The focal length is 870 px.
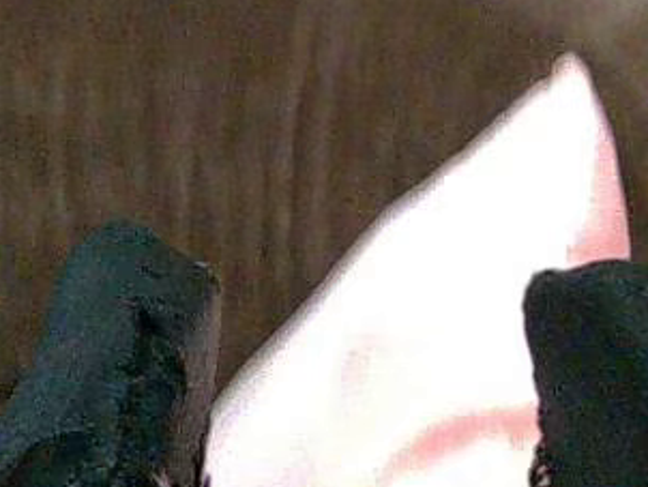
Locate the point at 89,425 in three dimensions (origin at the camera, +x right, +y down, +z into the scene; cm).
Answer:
(-1.7, 1.3, 6.5)

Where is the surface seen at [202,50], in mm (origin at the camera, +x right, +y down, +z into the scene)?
(-77, -124, 557)

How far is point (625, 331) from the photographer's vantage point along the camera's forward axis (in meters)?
0.078

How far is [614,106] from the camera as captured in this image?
414 mm

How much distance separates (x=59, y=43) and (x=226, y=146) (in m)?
0.148

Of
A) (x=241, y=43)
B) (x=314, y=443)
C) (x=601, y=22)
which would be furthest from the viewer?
(x=241, y=43)

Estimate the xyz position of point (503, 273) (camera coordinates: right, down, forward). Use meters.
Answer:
(0.055, 0.009, 0.269)

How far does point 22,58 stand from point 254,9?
179 millimetres

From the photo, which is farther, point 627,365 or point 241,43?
point 241,43

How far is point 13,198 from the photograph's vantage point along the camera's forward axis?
626 mm

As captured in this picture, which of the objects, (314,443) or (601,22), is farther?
(601,22)

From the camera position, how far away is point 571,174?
1.037 ft

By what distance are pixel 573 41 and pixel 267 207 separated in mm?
210

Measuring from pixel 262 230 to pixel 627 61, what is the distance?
0.786 ft

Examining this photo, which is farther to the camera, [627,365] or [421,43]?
[421,43]

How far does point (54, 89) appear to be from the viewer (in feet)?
1.962

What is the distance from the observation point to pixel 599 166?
326 mm

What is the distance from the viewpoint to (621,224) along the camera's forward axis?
32.5 centimetres

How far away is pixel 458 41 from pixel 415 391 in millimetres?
292

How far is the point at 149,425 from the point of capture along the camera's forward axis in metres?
0.066

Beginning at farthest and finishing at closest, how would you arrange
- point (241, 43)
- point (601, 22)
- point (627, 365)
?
point (241, 43), point (601, 22), point (627, 365)

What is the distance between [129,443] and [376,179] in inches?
17.38

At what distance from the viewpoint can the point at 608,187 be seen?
1.057 ft
